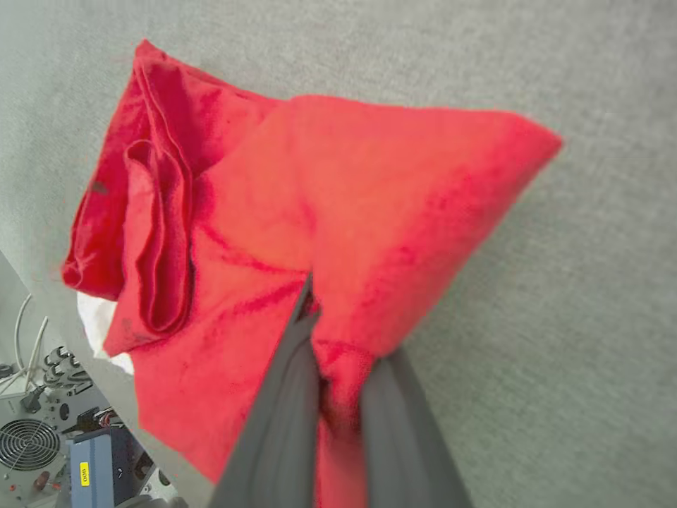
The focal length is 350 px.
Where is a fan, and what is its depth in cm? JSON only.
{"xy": [26, 444], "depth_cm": 64.8}
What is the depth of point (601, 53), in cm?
13.4
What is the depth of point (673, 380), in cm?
10.9
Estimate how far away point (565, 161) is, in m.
0.131
